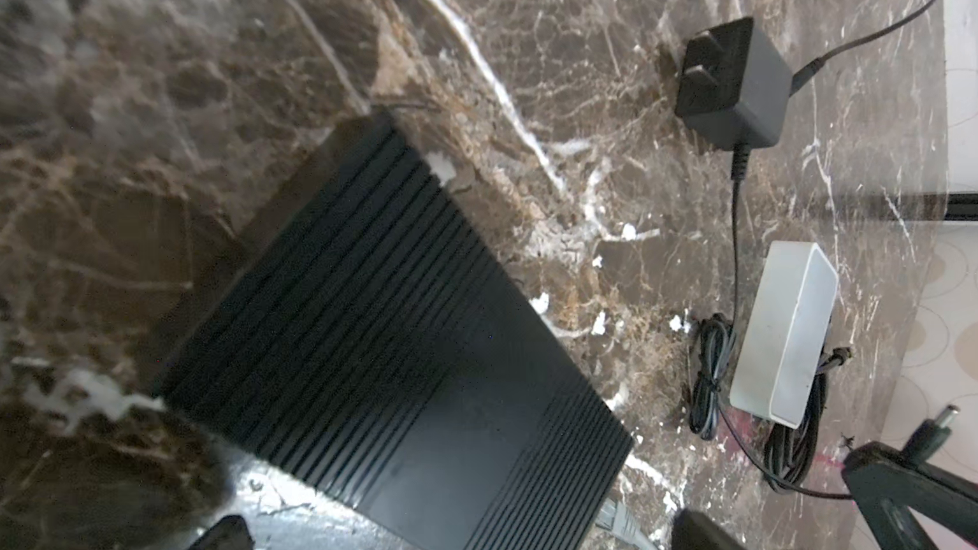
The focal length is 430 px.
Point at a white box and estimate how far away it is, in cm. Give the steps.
Position in the image: (798, 286)
Endpoints: (761, 417), (811, 243)
Span in the image = √((811 − 761)² + (417 − 243)²) = 181 px
True span ≈ 10.2 cm
Distance from the camera = focal length × true span ÷ span in the image = 430 × 10.2 ÷ 181 = 24.2 cm
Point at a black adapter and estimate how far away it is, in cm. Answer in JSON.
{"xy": [734, 86], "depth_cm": 17.3}
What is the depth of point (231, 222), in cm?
9.7
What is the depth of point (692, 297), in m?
0.224
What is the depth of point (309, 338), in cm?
8.4
